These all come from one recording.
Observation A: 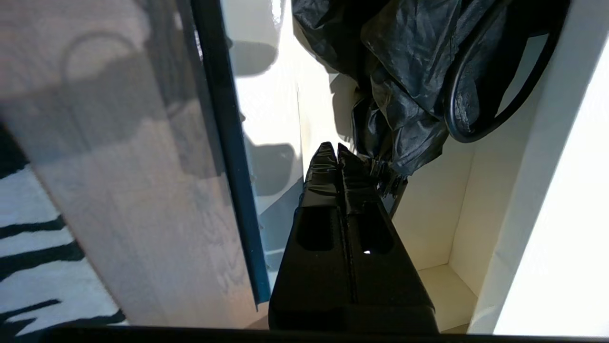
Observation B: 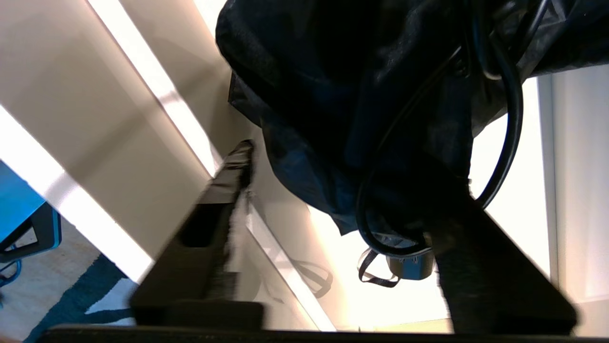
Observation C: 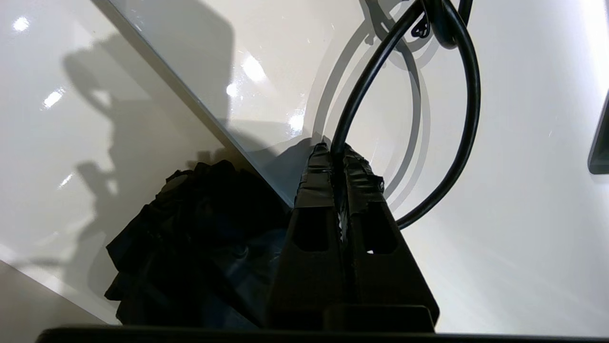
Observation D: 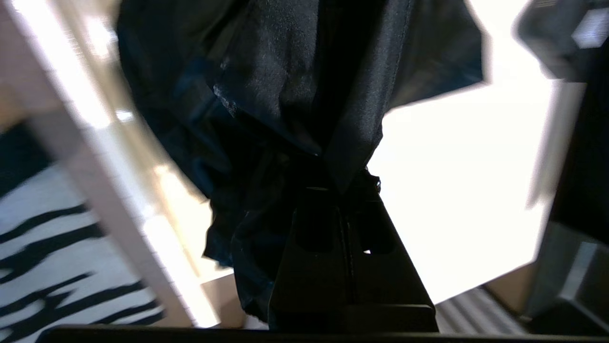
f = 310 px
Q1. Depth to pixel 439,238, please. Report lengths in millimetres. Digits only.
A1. 416

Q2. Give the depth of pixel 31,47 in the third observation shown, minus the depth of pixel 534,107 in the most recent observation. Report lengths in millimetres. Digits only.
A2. -171

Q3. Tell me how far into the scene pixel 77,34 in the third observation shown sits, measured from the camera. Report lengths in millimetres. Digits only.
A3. 193

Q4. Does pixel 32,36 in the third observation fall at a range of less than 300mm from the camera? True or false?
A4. True.

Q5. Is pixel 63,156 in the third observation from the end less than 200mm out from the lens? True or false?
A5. True.

